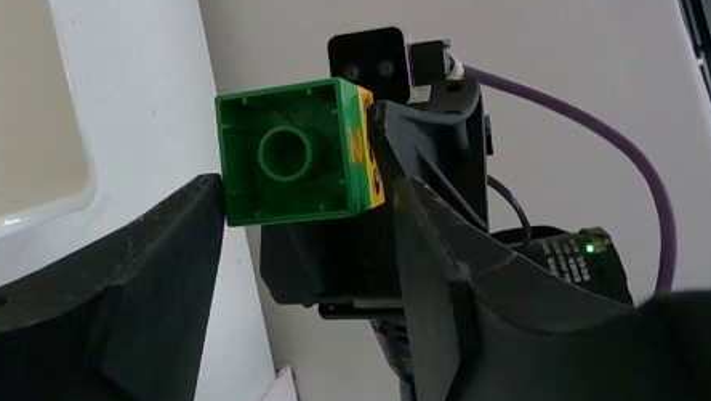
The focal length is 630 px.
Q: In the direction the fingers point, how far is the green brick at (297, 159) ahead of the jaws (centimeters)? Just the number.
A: 0.6
